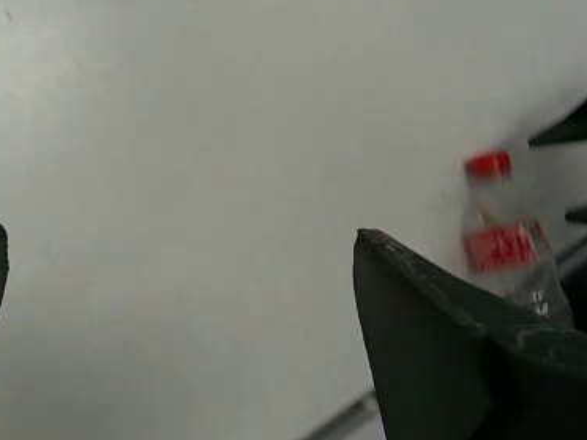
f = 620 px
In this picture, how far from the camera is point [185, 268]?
It's about 423 mm away.
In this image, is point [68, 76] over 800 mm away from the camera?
No
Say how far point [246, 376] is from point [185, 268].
I'd say 90 mm.
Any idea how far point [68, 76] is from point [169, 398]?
About 224 mm apart.
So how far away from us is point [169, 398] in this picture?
It's about 417 mm away.
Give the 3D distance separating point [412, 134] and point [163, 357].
That's roughly 272 mm.
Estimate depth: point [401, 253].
Point [401, 253] sits about 128 mm away.
